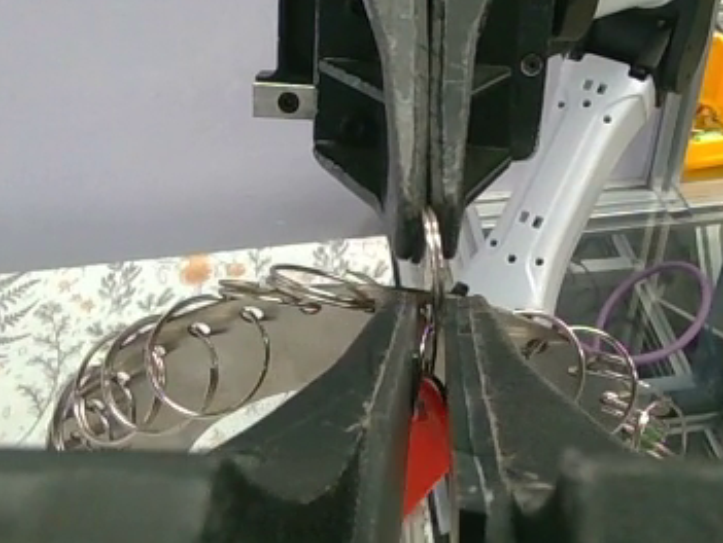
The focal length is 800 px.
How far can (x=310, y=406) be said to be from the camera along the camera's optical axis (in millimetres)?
93

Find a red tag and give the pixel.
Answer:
(423, 453)

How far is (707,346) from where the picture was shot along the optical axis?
0.683 meters

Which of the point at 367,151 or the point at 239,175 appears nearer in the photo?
the point at 367,151

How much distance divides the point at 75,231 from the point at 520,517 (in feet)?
2.828

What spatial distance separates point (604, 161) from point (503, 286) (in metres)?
0.108

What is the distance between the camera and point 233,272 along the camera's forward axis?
2.598ft

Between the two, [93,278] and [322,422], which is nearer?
[322,422]

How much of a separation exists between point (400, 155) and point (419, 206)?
0.034 feet

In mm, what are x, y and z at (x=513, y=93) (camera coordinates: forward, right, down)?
(206, 40, -47)

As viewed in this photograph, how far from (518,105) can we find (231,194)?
65.0cm

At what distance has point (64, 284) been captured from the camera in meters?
0.794

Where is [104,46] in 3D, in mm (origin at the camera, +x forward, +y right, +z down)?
(716, -225, -199)

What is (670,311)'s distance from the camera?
0.713 m

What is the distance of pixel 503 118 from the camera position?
0.680 ft

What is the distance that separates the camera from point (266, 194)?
2.743 feet

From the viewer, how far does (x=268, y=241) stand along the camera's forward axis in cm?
87.9

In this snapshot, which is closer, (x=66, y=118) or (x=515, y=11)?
(x=515, y=11)
